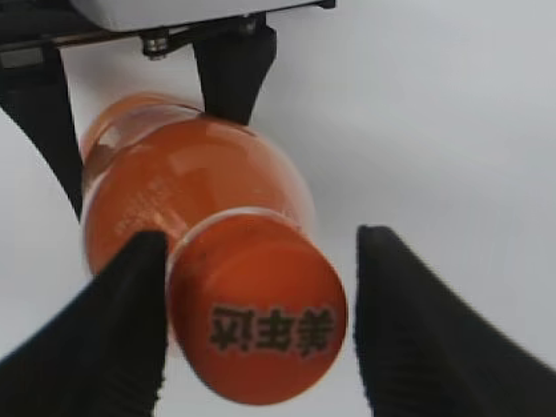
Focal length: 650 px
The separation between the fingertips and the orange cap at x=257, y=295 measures 1.5cm.
